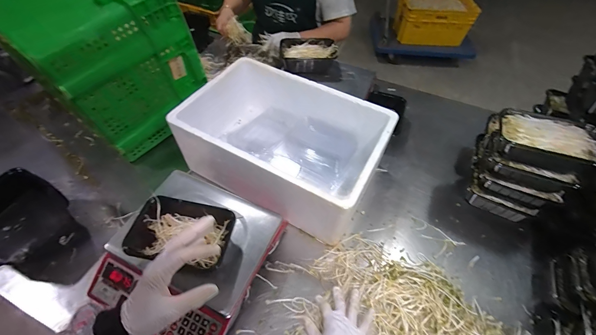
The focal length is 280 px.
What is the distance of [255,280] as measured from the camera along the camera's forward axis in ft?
2.052

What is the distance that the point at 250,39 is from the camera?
3.982 feet

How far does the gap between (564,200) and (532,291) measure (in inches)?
8.61

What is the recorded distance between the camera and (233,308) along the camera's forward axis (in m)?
0.512

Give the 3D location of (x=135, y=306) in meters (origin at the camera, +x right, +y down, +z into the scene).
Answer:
(-0.190, 0.162, 0.325)

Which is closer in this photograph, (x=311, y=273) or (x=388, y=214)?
(x=311, y=273)

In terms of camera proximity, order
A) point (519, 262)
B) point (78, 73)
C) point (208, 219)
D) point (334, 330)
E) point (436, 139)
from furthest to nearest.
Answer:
point (436, 139)
point (519, 262)
point (78, 73)
point (334, 330)
point (208, 219)

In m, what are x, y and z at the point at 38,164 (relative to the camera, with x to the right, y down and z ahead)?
(-0.804, -0.010, 0.862)

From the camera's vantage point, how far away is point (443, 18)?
7.708 feet

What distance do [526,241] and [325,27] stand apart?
0.945 m

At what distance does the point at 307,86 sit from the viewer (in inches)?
30.28

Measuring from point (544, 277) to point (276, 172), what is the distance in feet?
2.169

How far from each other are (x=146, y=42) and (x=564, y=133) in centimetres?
93.9

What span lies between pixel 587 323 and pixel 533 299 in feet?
0.471

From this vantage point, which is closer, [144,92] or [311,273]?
[311,273]

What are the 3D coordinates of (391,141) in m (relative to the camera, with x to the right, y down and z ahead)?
(0.303, -0.085, 0.902)

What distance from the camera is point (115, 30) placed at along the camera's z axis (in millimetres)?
591

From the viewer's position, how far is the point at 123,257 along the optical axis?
0.572m

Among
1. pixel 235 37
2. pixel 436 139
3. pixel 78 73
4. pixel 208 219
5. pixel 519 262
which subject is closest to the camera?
pixel 208 219

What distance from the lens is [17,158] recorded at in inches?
35.49

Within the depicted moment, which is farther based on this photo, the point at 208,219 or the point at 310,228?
the point at 310,228

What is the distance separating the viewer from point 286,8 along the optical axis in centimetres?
107.9

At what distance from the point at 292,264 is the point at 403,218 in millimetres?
315
